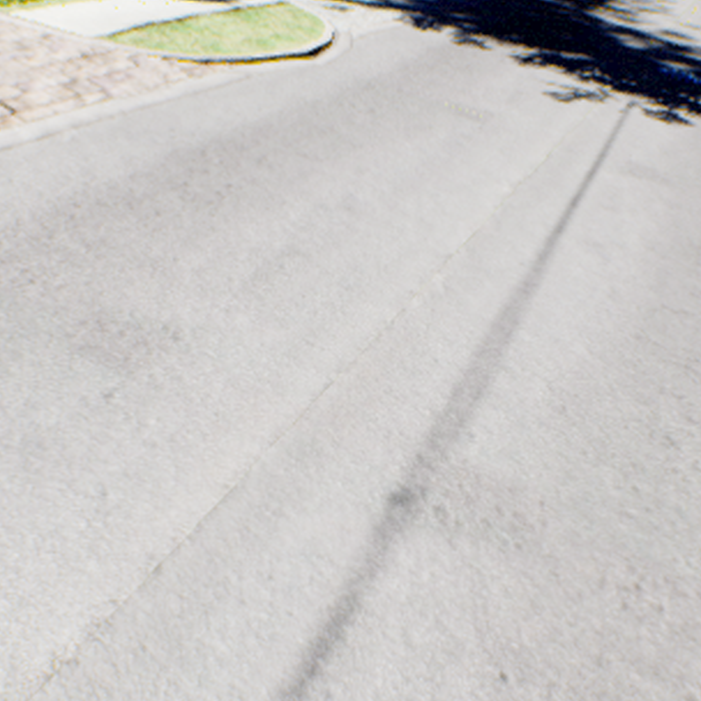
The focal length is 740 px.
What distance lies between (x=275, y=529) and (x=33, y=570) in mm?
1268

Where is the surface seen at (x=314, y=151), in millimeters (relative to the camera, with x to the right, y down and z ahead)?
(-416, -2377, 9163)

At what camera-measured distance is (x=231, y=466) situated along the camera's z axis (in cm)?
458

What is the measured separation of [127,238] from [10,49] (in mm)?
5060

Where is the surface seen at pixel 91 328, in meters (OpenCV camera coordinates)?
(-1.88, -0.14, 5.50)

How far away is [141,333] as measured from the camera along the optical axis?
5563 millimetres

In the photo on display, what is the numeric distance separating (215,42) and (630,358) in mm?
8587

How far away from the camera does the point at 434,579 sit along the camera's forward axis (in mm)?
4093

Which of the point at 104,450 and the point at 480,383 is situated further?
the point at 480,383

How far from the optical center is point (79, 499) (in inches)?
164

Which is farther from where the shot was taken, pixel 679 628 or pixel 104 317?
pixel 104 317

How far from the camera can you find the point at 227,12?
44.7ft

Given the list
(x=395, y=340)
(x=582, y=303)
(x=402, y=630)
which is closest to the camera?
(x=402, y=630)

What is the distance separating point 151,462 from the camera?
450 cm

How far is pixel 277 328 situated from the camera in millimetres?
5912

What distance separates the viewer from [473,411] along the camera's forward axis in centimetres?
545

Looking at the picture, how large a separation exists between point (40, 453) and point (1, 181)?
372cm

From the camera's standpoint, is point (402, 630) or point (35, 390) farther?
point (35, 390)

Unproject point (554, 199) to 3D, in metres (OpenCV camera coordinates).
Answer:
(2.57, -1.86, 9.29)

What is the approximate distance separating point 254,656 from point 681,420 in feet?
13.0

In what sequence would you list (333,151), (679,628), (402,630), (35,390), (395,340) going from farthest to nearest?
1. (333,151)
2. (395,340)
3. (35,390)
4. (679,628)
5. (402,630)

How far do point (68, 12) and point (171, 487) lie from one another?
1000 centimetres

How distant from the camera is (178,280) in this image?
20.5ft
